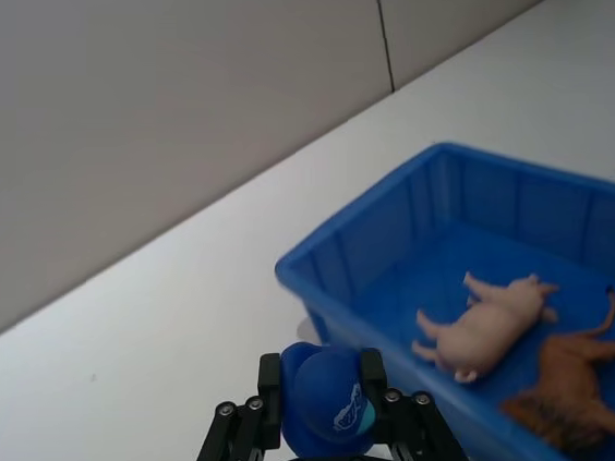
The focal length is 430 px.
The z-distance from the camera to the spot at (511,444) is 165 mm.
Of the spot at (195,367) and the spot at (41,154), the one sitting further away is the spot at (41,154).
Between the spot at (346,339) and the spot at (505,409), the object deeper in the scene is the spot at (346,339).
Relative to the camera, the spot at (49,84) sits at a depth of 374 mm.
The 3D distance between the spot at (41,154) and the spot at (346,339) comes to 328 mm.
The camera sees the spot at (35,113) at a depth of 375 mm.
